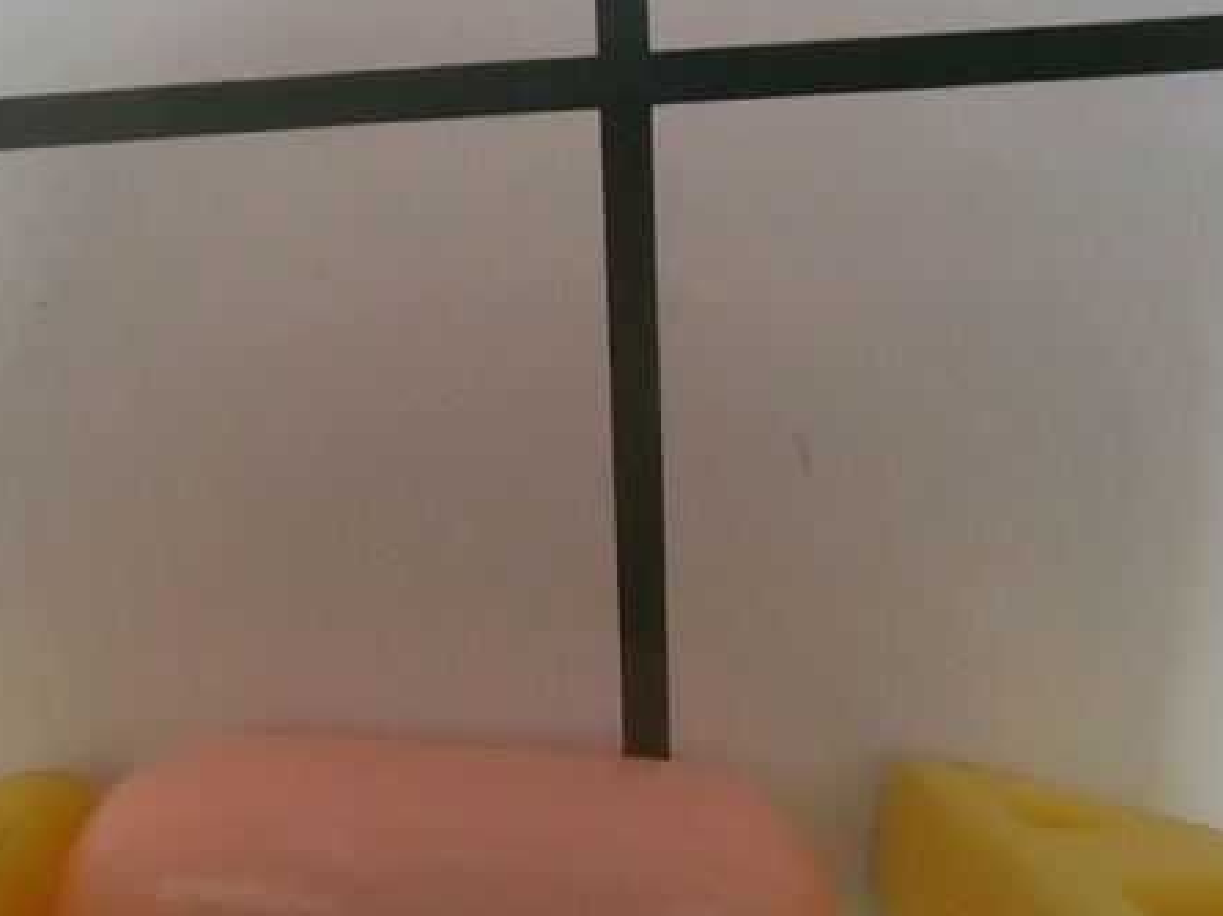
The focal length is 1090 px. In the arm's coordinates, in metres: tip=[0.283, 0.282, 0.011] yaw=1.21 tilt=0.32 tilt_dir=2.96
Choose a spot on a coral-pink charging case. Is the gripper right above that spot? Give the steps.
Coral-pink charging case: pixel (451, 903)
Going straight down, the gripper lands at: (486, 822)
Offset right in the picture: about -0.001 m
Offset up in the picture: about 0.003 m
Picture right, in the arm's axes = (cos(yaw), sin(yaw)) = (cos(1.21), sin(1.21)) = (0.353, 0.936)
Picture up, in the arm's axes = (-sin(yaw), cos(yaw)) = (-0.936, 0.353)
Move = offset right * picture right + offset up * picture up = -0.001 * (0.353, 0.936) + 0.003 * (-0.936, 0.353) = (-0.003, 0.000) m
Goal = tip + move = (0.283, 0.282) + (-0.003, 0.000) = (0.280, 0.282) m
Length of the move = sqrt((-0.003)^2 + 0.000^2) = 0.003 m
Lined up (within 0.02 m)? 0.003 < 0.02, so yes
